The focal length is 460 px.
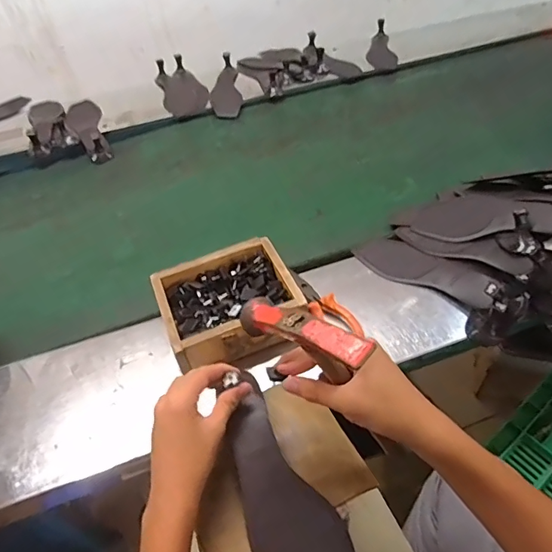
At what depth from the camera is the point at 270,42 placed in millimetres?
1860

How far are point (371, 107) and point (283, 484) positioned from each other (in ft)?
2.92

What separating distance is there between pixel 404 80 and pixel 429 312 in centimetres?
75.4

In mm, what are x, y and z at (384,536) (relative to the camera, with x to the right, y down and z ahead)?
(132, 318, 560)

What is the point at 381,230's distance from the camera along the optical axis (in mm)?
755

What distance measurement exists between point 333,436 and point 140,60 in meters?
1.78

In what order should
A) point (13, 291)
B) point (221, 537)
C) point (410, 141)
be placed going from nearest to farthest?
point (221, 537) → point (13, 291) → point (410, 141)

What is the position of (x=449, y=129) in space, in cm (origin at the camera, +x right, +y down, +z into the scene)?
(35.9, -30.3, 94.7)

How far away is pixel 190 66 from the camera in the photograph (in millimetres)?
1876

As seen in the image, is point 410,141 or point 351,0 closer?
point 410,141

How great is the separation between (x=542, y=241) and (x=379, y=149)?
1.412ft

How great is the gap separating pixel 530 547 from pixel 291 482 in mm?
207

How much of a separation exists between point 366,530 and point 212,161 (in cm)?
74.4

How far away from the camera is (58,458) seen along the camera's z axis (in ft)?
1.77

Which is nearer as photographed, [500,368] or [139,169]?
[139,169]

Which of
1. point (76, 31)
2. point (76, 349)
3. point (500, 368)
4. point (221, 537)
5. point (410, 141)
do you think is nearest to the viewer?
point (221, 537)

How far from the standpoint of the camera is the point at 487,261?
64.3 centimetres

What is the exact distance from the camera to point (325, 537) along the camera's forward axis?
16.78 inches

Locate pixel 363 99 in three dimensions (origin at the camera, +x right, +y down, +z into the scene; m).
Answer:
(0.211, -0.425, 1.102)

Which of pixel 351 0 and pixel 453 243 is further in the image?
pixel 351 0

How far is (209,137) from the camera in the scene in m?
1.04

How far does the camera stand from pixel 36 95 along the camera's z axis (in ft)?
4.98

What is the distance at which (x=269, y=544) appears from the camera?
0.42 m
